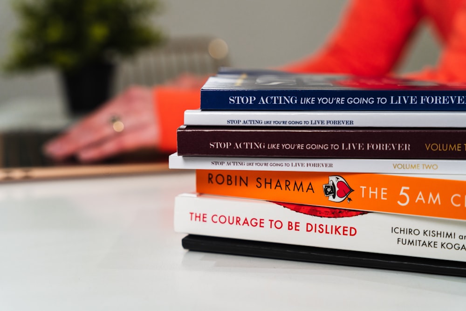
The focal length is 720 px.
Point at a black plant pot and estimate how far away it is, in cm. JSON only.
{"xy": [88, 86], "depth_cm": 163.6}
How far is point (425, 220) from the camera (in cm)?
89.7
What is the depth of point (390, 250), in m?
0.91
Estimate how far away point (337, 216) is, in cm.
91.1
